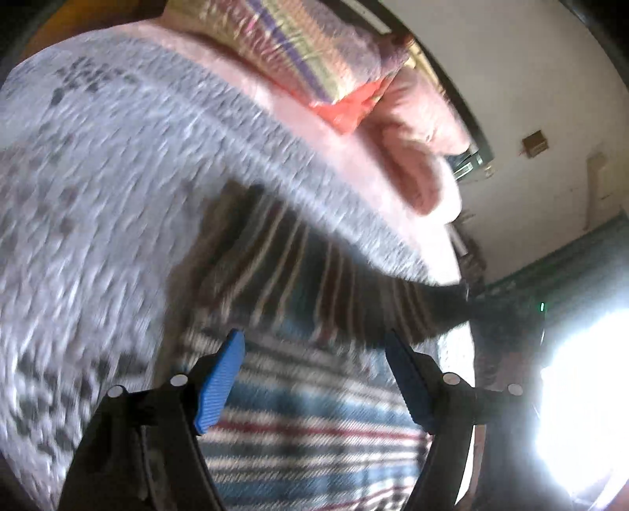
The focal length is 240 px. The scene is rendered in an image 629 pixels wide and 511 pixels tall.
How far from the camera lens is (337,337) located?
310mm

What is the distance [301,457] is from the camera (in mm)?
203

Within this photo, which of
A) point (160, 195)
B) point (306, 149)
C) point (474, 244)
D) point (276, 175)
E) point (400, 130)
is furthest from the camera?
point (474, 244)

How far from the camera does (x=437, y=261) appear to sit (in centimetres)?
81.6

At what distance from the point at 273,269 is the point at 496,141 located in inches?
81.51

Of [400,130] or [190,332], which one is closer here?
[190,332]

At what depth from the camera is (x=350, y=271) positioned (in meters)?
0.39

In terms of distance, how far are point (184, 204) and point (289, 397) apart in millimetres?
239

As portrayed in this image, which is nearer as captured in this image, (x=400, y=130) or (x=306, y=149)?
(x=306, y=149)

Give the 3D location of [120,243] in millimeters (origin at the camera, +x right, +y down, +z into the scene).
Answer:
(-182, -20, 168)

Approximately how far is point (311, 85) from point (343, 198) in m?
0.28

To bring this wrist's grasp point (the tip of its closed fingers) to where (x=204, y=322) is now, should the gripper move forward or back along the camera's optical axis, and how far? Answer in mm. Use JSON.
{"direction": "forward", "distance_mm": 71}

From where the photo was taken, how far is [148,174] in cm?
20.5

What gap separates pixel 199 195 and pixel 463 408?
0.29 m

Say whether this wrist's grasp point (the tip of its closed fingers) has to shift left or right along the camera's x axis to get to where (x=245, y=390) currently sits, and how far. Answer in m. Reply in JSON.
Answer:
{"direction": "left", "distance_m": 0.068}

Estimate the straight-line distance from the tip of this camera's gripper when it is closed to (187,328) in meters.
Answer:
0.13

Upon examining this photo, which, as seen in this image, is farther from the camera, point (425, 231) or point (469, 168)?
point (469, 168)

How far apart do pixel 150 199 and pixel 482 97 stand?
2.02 m

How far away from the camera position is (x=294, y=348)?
10.29 inches

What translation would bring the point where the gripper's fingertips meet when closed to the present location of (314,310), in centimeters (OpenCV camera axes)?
(-0.2, 2.2, 17.1)

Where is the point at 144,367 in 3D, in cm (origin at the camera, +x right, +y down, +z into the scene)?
(-14.5, 8.6, 15.0)

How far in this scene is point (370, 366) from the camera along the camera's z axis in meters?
0.34

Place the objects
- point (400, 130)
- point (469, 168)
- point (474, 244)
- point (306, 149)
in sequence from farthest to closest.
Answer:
point (474, 244) → point (469, 168) → point (400, 130) → point (306, 149)

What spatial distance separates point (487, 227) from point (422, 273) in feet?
6.17

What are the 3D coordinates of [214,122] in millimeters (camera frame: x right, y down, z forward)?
(-158, -222, 302)

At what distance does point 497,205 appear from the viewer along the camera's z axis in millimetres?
1701

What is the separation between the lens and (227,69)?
37.6cm
